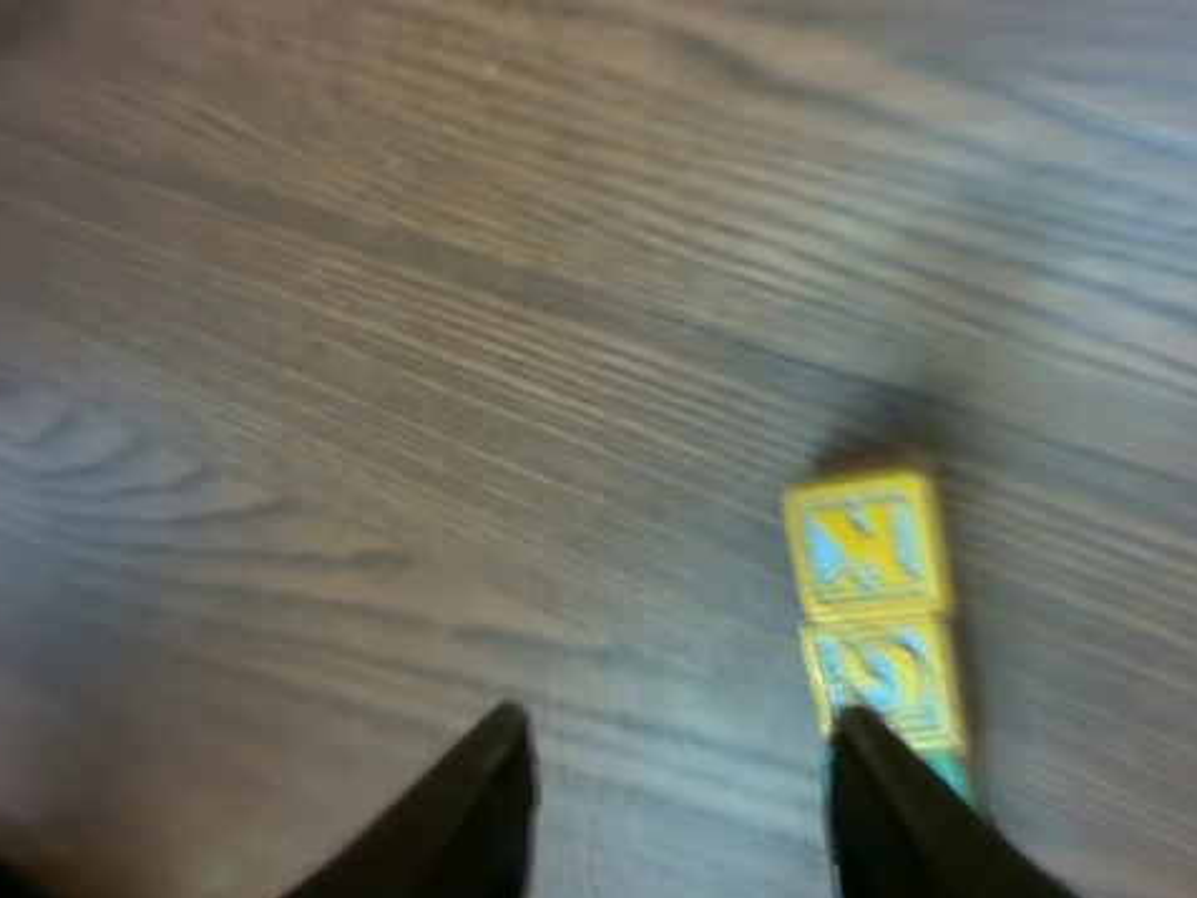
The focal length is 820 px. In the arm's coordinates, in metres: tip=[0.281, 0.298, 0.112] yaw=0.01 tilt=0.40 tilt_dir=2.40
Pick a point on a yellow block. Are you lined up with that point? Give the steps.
Yellow block: at (861, 516)
Going straight down, the gripper lands at: (799, 551)
Error right in the image ≈ 0.012 m
Error up in the image ≈ 0.009 m
Image right, in the arm's axes = (cos(yaw), sin(yaw)) = (cos(0.01), sin(0.01)) = (1.000, 0.010)
Image up, in the arm's axes = (-sin(yaw), cos(yaw)) = (-0.010, 1.000)
Move = error right × image right + error up × image up = 0.012 × (1.000, 0.010) + 0.009 × (-0.010, 1.000) = (0.012, 0.009) m
Target = tip + move = (0.281, 0.298) + (0.012, 0.009) = (0.293, 0.307) m
Length of the move = √(0.012² + 0.009²) = 0.015 m
Lined up (within 0.02 m)? 0.015 < 0.02, so yes
